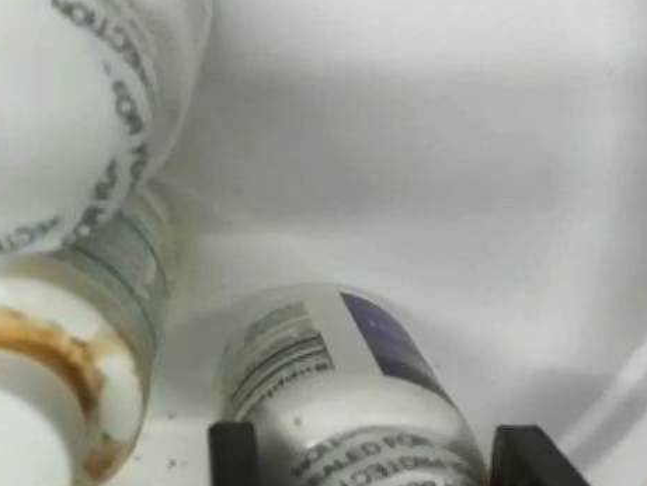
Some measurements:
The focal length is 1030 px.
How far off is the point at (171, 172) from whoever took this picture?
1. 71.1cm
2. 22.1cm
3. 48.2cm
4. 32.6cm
2. 22.1cm
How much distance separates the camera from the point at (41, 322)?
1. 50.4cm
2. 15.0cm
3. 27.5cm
2. 15.0cm
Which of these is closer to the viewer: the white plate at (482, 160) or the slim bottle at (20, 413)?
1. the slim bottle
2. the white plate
1. the slim bottle
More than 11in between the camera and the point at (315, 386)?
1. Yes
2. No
2. No
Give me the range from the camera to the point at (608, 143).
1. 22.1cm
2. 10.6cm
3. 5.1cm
1. 22.1cm
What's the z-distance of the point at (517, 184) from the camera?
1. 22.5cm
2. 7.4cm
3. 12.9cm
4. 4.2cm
1. 22.5cm
